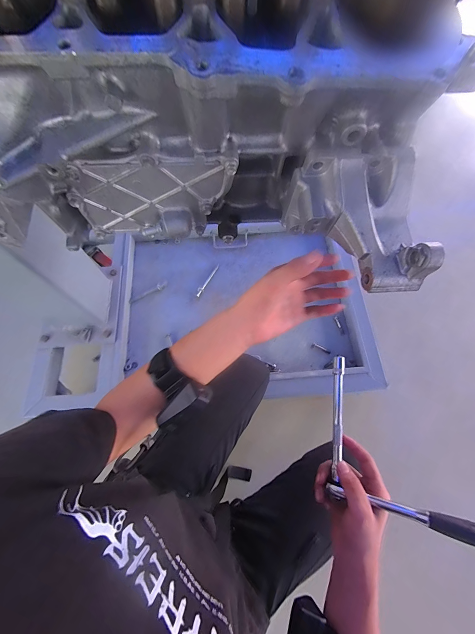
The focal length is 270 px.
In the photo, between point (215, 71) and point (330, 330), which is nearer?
point (215, 71)

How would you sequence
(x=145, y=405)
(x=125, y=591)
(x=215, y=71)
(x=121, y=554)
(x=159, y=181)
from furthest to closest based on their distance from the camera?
(x=145, y=405), (x=159, y=181), (x=121, y=554), (x=125, y=591), (x=215, y=71)

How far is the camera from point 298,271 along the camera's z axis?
278 millimetres

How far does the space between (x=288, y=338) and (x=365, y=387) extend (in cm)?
23.9

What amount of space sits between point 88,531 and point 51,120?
0.334 m

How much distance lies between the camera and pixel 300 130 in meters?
0.255

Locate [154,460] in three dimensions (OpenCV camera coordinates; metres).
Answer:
(-0.149, 0.257, 0.483)

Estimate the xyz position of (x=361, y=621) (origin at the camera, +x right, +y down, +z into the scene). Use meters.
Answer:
(0.134, 0.330, 0.291)

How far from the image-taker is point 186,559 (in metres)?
0.279

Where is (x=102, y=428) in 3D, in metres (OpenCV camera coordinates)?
(-0.153, 0.127, 0.304)

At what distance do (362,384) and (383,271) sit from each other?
1.822ft

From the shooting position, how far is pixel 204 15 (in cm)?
19.2

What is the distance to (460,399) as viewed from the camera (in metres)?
0.862

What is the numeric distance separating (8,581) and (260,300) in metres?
0.279

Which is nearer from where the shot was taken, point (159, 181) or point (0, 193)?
point (0, 193)

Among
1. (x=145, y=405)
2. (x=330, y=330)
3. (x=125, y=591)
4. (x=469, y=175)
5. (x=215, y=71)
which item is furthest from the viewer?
(x=469, y=175)

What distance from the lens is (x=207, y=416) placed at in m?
0.508

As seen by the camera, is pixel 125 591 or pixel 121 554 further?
pixel 121 554

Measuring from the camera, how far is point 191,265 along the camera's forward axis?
86.7 centimetres

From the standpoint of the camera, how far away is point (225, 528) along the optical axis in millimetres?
479

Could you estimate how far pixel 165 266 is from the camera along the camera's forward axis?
2.853 ft

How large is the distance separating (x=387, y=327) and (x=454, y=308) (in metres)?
0.291

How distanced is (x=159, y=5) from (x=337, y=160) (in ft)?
0.586
